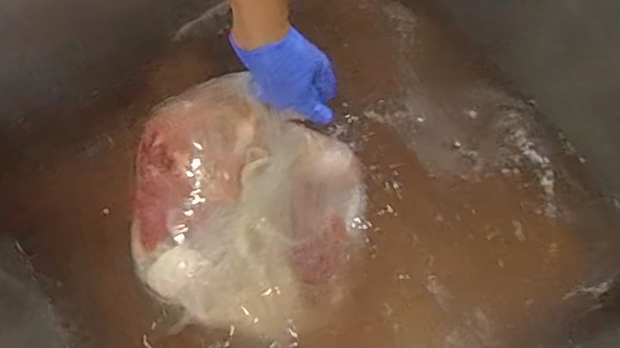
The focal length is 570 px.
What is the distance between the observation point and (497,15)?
0.67m

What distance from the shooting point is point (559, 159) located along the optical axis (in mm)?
704

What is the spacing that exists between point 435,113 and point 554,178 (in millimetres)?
165

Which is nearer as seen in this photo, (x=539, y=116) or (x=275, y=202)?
(x=275, y=202)

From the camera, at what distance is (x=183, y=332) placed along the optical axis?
661 mm

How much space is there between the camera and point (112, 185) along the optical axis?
73.6cm

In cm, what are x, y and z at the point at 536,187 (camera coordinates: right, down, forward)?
(27.8, 1.7, 69.9)

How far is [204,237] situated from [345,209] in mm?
177

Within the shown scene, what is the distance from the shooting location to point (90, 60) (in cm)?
74.2

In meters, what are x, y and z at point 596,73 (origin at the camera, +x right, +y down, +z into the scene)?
(0.299, -0.105, 0.595)

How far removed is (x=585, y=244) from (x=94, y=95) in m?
0.64

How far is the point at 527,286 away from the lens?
66.1 centimetres

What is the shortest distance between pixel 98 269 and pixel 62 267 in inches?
1.65

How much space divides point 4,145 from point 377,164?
1.524 ft

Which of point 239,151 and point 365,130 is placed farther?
point 365,130

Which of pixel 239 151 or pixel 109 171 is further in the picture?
pixel 109 171

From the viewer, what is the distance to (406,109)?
73.8cm

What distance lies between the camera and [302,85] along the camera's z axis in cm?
55.9

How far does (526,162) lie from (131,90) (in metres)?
0.52

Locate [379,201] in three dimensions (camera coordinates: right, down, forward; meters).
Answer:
(0.088, 0.034, 0.711)

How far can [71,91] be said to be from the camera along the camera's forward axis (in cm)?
73.3
